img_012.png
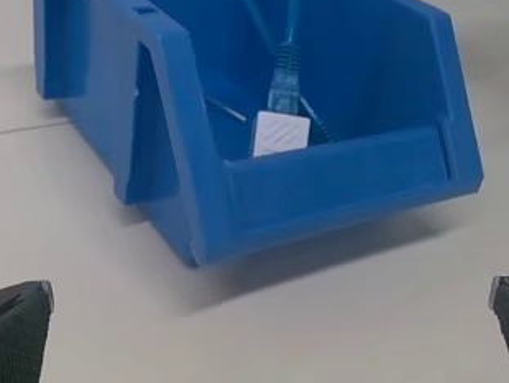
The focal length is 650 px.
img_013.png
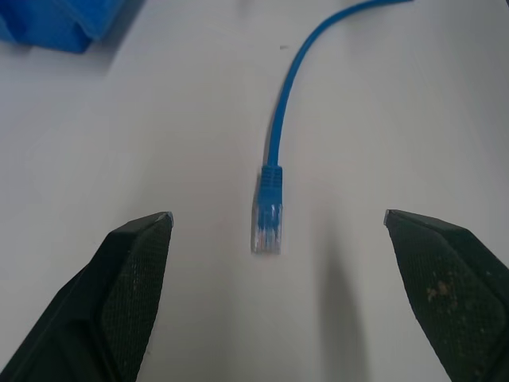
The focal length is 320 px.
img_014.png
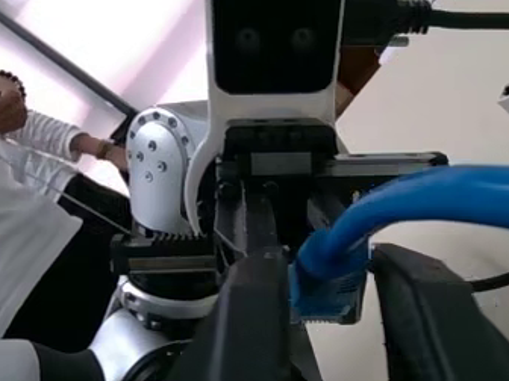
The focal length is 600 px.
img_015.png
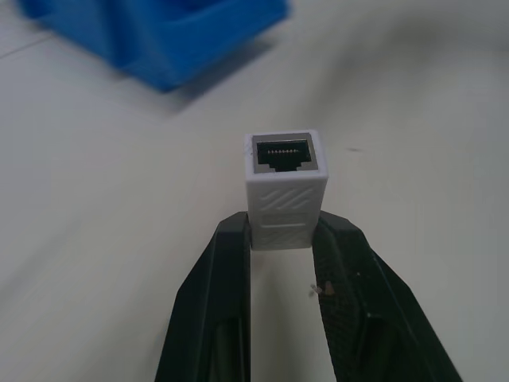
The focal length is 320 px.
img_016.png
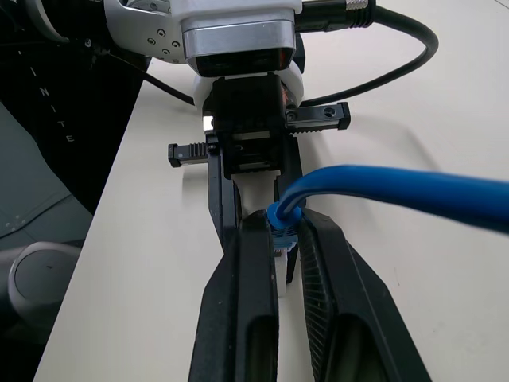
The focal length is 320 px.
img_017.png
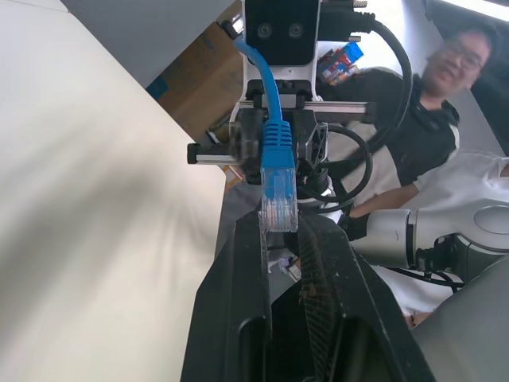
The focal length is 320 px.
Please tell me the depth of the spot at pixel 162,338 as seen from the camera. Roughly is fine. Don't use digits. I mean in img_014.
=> three hundred forty-two millimetres
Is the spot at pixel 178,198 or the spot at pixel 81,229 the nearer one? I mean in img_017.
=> the spot at pixel 81,229
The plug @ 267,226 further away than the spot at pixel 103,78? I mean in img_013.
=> no
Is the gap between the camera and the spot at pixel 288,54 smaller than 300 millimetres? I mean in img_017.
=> yes
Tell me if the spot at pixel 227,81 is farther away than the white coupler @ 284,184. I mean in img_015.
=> yes
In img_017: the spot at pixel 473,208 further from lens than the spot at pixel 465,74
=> no
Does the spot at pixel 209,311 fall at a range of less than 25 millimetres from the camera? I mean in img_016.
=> no
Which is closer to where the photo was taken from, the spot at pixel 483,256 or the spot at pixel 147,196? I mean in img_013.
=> the spot at pixel 483,256
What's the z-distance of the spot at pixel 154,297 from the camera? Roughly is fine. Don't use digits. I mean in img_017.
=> two hundred ninety-four millimetres
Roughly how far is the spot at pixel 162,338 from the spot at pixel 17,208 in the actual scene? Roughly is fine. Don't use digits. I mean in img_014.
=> seven hundred eleven millimetres
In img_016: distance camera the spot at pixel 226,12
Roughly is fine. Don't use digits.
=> one hundred one millimetres
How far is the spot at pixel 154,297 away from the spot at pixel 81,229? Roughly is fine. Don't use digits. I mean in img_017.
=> ninety millimetres
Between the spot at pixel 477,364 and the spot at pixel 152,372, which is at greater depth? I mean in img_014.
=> the spot at pixel 152,372
